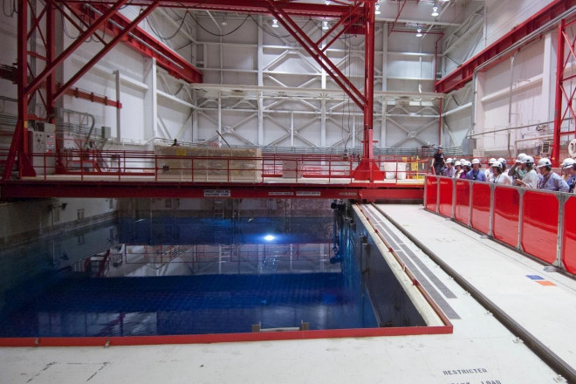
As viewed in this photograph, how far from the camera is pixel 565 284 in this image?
4.43 m

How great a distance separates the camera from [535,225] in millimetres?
5473

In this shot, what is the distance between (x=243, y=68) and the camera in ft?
88.3

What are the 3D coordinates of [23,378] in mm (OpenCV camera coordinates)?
(-1993, 1402, 2604)

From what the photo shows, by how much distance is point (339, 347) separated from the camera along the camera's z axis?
302cm

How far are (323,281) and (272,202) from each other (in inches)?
444

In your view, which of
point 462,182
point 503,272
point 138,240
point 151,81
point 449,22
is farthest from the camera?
point 449,22

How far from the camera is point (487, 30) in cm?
2106

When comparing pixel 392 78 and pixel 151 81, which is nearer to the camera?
pixel 151 81

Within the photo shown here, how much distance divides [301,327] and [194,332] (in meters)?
3.34

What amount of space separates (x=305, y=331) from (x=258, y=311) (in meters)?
4.38

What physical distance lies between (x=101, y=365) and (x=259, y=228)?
13890mm

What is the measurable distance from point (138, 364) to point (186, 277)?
7122 millimetres

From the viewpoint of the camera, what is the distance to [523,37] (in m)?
16.8

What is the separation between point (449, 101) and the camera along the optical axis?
26.5 meters

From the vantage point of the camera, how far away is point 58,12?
1509cm

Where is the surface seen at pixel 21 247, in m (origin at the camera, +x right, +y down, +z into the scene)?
(-9.24, 1.92, 11.99)

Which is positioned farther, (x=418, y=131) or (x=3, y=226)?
(x=418, y=131)

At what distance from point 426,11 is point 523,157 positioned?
71.0 feet

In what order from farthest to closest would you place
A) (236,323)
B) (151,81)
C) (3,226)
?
1. (151,81)
2. (3,226)
3. (236,323)

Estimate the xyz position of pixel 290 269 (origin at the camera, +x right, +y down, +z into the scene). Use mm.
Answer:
(65, 2306, 10328)

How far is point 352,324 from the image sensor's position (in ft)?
21.5

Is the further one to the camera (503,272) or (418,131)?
(418,131)
